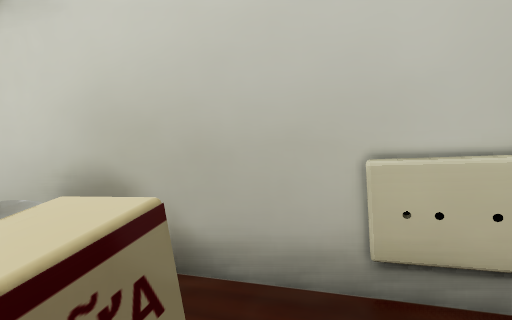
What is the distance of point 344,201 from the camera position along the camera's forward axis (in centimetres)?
23.5

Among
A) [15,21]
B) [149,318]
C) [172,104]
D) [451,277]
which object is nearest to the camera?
[149,318]

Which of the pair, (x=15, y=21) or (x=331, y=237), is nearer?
(x=331, y=237)

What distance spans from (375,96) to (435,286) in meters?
0.14

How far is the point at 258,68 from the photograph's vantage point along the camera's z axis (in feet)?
0.77

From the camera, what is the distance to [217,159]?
0.27 metres

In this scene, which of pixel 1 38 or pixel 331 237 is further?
pixel 1 38

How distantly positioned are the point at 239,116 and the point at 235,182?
0.181ft

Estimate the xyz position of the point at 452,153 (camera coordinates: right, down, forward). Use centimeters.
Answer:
(12.5, -0.4, 20.2)

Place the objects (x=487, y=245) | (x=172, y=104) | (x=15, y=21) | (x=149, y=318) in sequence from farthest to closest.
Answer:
(x=15, y=21), (x=172, y=104), (x=487, y=245), (x=149, y=318)

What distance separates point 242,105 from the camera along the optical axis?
247 millimetres

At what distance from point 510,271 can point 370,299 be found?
8.6 centimetres

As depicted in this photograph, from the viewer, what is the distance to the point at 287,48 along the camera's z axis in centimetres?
22.5

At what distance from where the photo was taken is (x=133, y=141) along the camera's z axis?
0.970 feet

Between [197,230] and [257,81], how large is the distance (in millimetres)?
145

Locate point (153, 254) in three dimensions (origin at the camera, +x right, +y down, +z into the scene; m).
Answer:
(-0.023, 0.021, 0.070)

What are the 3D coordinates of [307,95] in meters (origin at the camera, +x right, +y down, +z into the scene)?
(0.037, -0.046, 0.227)

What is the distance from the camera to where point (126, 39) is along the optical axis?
27.2 centimetres

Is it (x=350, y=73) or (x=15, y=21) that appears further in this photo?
(x=15, y=21)

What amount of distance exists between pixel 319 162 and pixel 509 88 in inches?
4.72

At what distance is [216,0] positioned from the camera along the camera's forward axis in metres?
0.24

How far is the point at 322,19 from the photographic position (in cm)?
21.2

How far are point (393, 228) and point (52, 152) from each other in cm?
33.8
